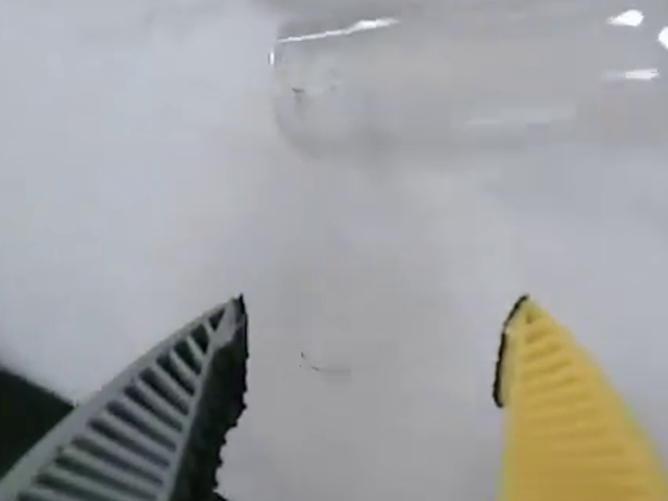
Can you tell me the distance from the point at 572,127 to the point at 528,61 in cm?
2.0

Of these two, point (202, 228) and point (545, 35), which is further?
point (202, 228)

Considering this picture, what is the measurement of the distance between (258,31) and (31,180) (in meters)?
0.153

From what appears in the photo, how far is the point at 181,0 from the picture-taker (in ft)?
0.738

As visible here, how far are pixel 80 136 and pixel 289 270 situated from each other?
10.7 cm

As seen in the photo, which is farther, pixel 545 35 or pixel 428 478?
pixel 428 478

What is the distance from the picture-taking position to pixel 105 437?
0.317ft

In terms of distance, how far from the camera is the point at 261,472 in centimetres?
30.9

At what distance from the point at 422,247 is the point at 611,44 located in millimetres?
80

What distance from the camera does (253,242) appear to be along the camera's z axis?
0.836 ft

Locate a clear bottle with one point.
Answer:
(506, 53)

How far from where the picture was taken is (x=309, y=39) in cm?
20.6

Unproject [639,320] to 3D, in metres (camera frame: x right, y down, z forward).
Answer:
(0.081, 0.019, 0.194)

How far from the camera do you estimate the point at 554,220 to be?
194mm

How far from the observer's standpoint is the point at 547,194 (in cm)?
19.2

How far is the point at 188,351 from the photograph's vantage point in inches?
4.60

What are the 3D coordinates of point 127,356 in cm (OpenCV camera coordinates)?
(-9.7, 5.0, 32.9)
